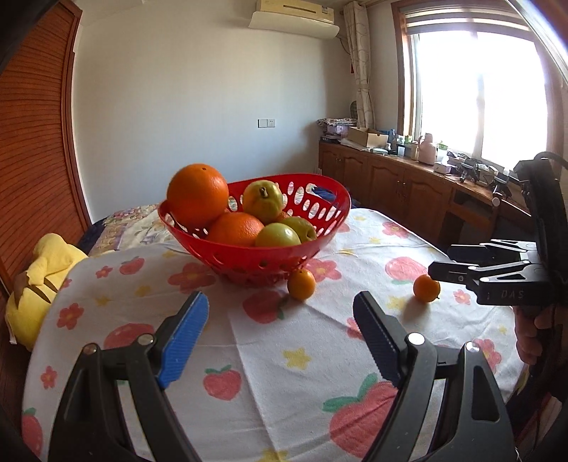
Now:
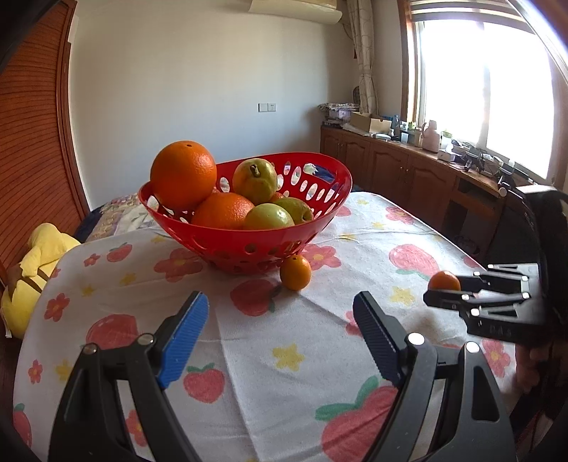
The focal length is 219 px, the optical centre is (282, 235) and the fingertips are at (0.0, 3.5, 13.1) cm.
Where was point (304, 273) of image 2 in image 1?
[309, 284]
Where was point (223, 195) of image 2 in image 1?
[235, 215]
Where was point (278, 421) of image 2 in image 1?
[290, 413]
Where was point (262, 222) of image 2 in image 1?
[272, 241]
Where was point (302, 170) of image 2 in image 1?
[305, 190]
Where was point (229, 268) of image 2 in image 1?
[242, 281]
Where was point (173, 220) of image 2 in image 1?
[191, 237]
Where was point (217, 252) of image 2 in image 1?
[233, 267]
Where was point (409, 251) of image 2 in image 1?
[404, 263]
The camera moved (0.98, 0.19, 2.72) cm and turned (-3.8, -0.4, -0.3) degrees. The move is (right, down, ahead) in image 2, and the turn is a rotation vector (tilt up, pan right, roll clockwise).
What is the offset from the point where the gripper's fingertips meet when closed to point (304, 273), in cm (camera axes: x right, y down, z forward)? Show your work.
Match in image 1: (309, 284)
Lens distortion: small
With the camera's turn undone = (309, 284) rotated by (3.8, 0.4, 0.3) degrees = (310, 269)
Disparity in x = 310 - 304 = 6 px, too small to triangulate
Depth by eye ≈ 21.2 cm
Right of the camera = (x - centre x) · depth / focal length = (304 - 282) · 21.2 / 219 = 2.1 cm
Down from the camera = (y - centre y) · depth / focal length = (273 - 235) · 21.2 / 219 = 3.7 cm
From the fingertips = (right, down, depth) - fingertips = (2.1, 3.7, 21.2) - (0.0, 3.5, 13.1) = (2.1, 0.2, 8.1) cm
Between the fingers? no
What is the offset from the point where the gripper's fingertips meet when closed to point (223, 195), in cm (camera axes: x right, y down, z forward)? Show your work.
Match in image 1: (235, 215)
Lens distortion: too large to triangulate
Depth by eye ≈ 22.8 cm
Right of the camera ≈ -6.3 cm
Down from the camera ≈ -4.3 cm
From the fingertips = (right, down, depth) - fingertips = (-6.3, -4.3, 22.8) - (0.0, 3.5, 13.1) = (-6.3, -7.8, 9.7) cm
Between the fingers? no
